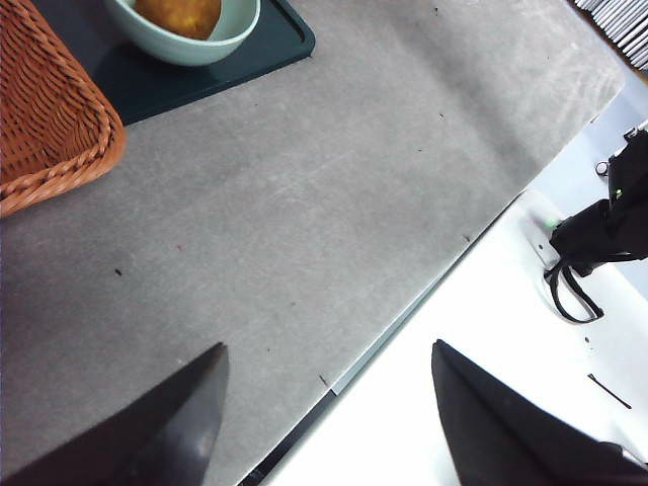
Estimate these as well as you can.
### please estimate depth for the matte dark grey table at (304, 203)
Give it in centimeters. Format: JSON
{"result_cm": 39.5}

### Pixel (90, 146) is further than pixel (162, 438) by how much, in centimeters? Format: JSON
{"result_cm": 19.5}

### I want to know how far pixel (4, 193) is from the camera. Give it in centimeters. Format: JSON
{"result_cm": 23.6}

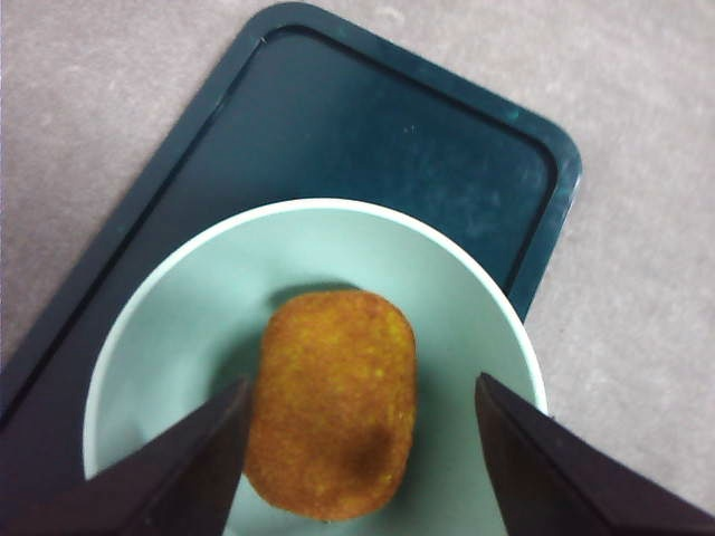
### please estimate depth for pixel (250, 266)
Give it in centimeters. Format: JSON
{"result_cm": 16.8}

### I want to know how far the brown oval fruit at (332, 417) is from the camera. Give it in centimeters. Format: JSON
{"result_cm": 14.5}

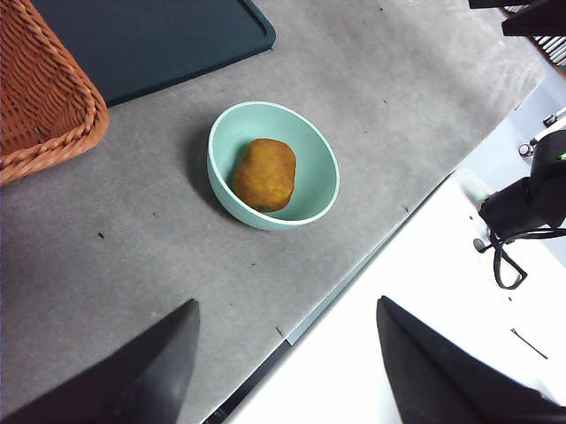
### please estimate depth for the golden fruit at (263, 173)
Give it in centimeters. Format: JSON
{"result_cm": 33.8}

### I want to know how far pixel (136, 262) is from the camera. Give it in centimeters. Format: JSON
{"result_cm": 30.6}

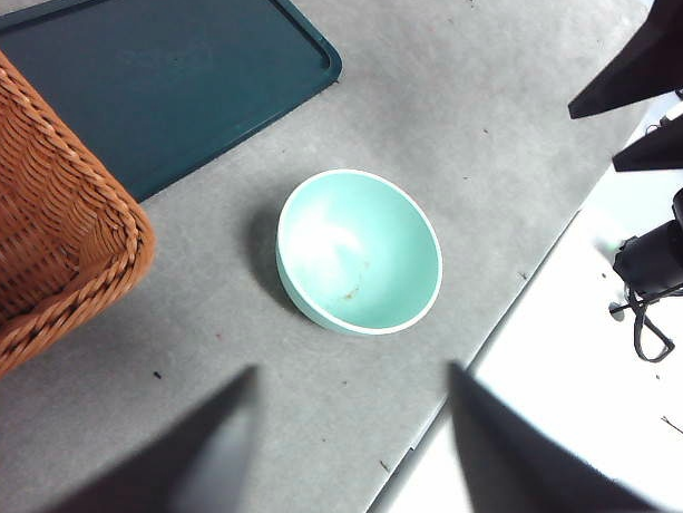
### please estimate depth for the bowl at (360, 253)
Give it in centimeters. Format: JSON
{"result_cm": 40.4}

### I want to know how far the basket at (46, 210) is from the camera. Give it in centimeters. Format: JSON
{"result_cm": 30.4}

